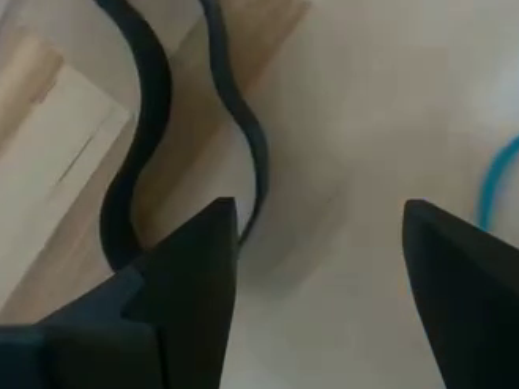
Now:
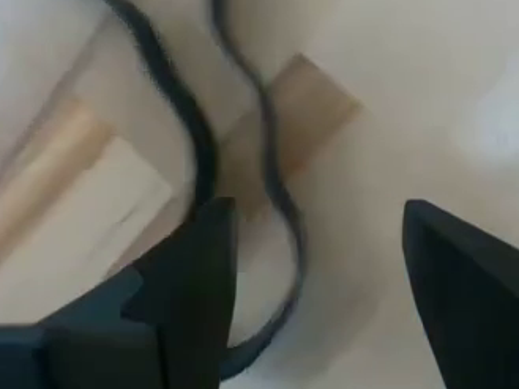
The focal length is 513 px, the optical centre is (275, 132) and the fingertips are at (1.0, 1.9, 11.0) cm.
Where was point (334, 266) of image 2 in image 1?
[298, 175]
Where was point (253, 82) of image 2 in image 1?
out of view
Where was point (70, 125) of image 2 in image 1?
[18, 56]
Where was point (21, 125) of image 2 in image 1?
out of view
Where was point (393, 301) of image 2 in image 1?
[361, 207]
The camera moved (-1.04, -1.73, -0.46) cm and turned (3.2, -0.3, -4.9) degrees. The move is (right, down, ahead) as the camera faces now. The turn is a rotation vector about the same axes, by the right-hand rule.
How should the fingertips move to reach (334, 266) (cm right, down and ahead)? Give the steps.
In image 1: (298, 175)
Lens distortion: small
Without the rotation = (298, 175) rotated by (-3.2, 0.3, 4.9) degrees = (296, 206)
Shift in y = 206 − 266 = -60 px
Pixels from centre = 206 − 132 = 74 px
Depth = (focal length × move down − pixels from centre × move ahead) ÷ shift = (513 × (-1.73) − 74 × (-0.46)) ÷ (-60) = (-887.49 − (-34.04)) ÷ (-60) = -853.45 ÷ (-60) = 14.2 cm
Right of the camera = (x − centre x) × depth ÷ focal length = (334 − 275) × 14.2 ÷ 513 = 1.6 cm
Down from the camera = (y − centre y) × depth ÷ focal length = (266 − 132) × 14.2 ÷ 513 = 3.7 cm
From the fingertips = (right, down, depth) − fingertips = (1.6, 3.7, 14.2) − (1.0, 1.9, 11.0) = (0.6, 1.8, 3.2) cm
Would the fingertips close on that exact spot? no
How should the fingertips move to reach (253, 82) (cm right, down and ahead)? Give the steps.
In image 1: out of view, so can't triangulate
Estimated depth ≈ 14.2 cm
Right of the camera = (x − centre x) × depth ÷ focal length = (253 − 275) × 14.2 ÷ 513 = -0.6 cm
Down from the camera = (y − centre y) × depth ÷ focal length = (82 − 132) × 14.2 ÷ 513 = -1.4 cm
From the fingertips = (right, down, depth) − fingertips = (-0.6, -1.4, 14.2) − (1.0, 1.9, 11.0) = (-1.6, -3.3, 3.2) cm
Would the fingertips close on that exact spot? no
